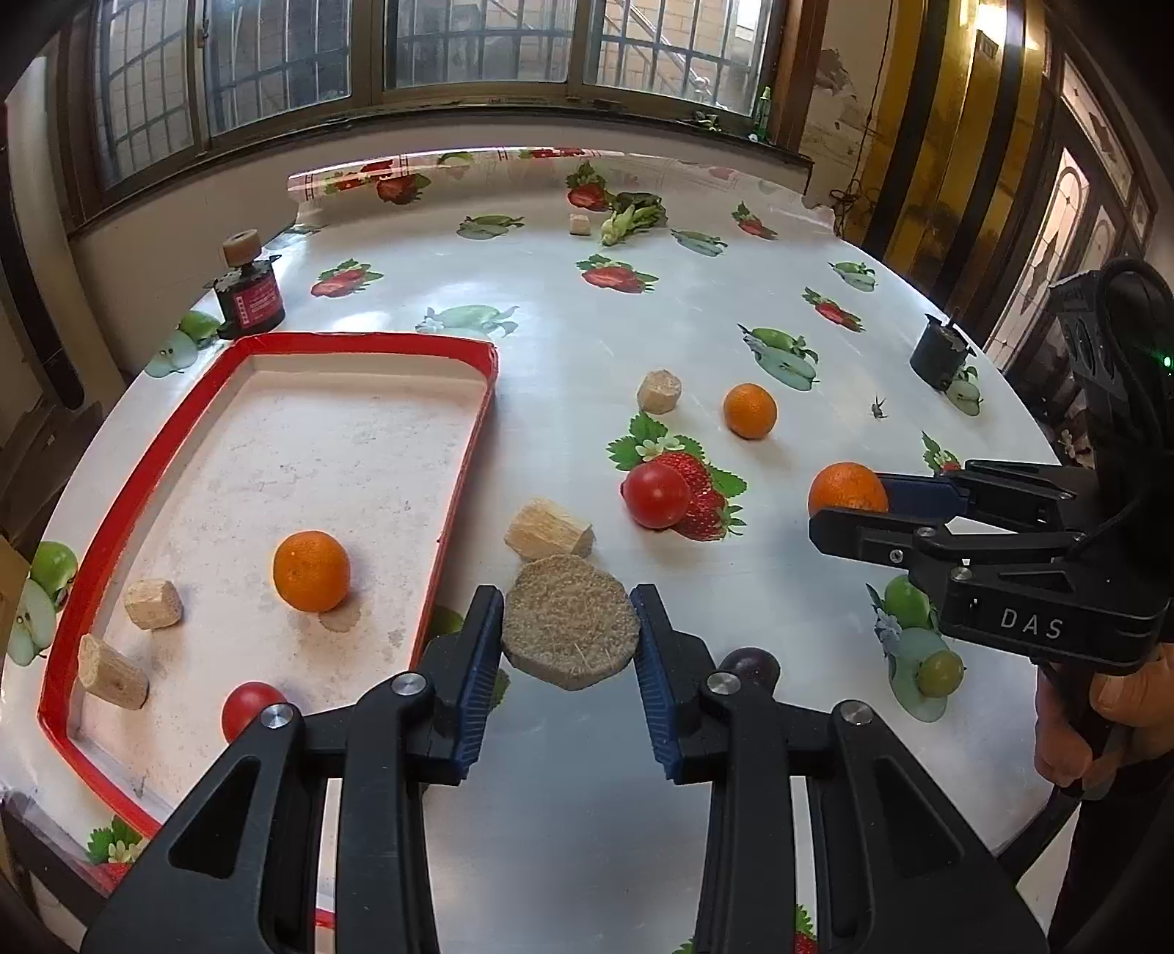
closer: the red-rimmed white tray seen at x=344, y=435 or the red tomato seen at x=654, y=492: The red tomato.
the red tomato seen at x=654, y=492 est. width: 3.1 centimetres.
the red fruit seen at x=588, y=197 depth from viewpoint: 54.9 centimetres.
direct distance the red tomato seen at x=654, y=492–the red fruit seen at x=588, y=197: 53.1 centimetres.
